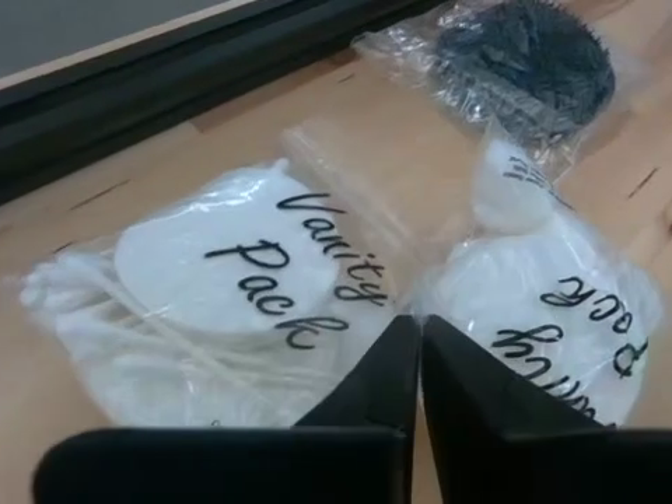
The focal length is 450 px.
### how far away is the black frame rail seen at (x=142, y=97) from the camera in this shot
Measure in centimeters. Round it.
It's 15 cm away.

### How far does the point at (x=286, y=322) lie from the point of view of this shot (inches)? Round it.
5 in.

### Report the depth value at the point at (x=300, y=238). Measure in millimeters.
About 130 mm.

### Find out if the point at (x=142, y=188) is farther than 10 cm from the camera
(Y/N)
Y.

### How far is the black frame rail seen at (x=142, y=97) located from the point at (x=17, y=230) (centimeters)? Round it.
5 cm

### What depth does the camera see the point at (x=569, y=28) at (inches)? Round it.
That's 8 in.

